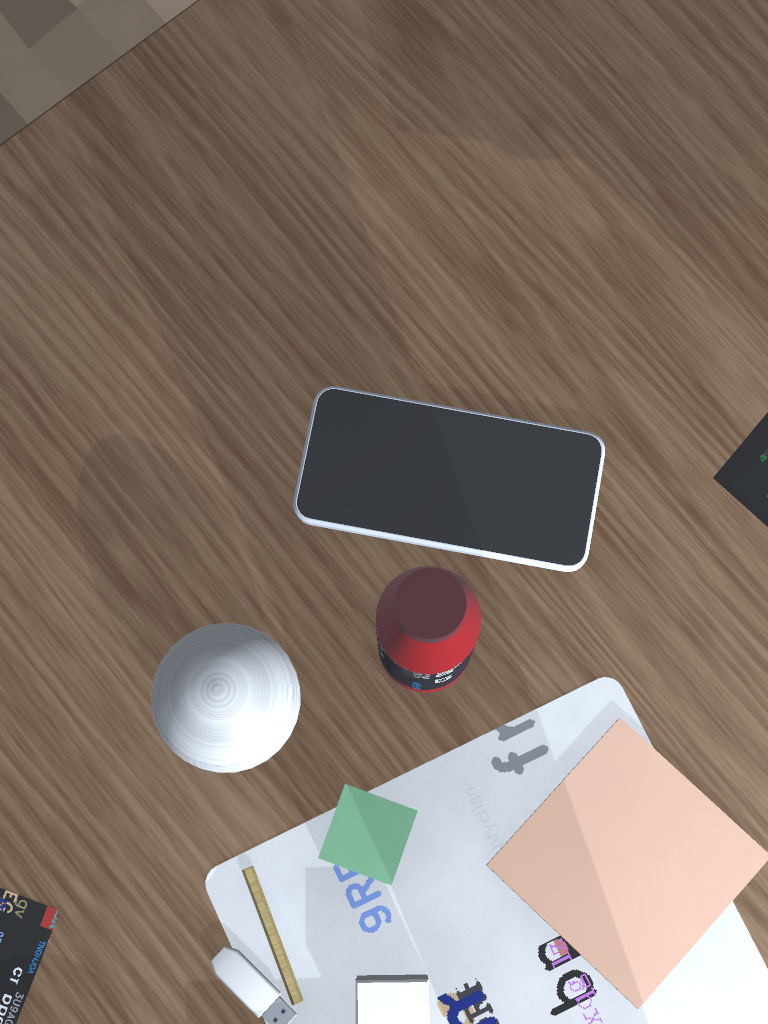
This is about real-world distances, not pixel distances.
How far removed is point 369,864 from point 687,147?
41.3 centimetres

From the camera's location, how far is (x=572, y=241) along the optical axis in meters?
0.835

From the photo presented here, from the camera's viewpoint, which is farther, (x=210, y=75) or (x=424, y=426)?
(x=210, y=75)

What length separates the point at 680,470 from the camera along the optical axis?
0.808 meters

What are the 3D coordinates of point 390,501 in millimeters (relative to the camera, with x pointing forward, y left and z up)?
(798, -3, 5)

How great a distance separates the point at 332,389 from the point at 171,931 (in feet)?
0.919

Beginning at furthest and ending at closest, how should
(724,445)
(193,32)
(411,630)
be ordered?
(193,32), (724,445), (411,630)

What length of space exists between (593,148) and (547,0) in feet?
0.297

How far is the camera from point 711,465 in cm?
80.9

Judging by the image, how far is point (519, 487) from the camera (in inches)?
31.44

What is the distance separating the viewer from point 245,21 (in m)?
0.864

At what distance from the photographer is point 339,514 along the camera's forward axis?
2.613 feet

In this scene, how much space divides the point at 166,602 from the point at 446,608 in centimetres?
19.5

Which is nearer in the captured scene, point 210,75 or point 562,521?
point 562,521

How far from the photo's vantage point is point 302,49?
86.0 cm

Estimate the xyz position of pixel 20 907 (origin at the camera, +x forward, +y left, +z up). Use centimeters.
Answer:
(76.4, 17.6, -19.1)

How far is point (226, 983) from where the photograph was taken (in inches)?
29.41

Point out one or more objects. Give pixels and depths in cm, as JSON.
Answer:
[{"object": "plug", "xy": [251, 986], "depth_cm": 74.6}, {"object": "bottle", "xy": [427, 628], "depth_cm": 65.5}]
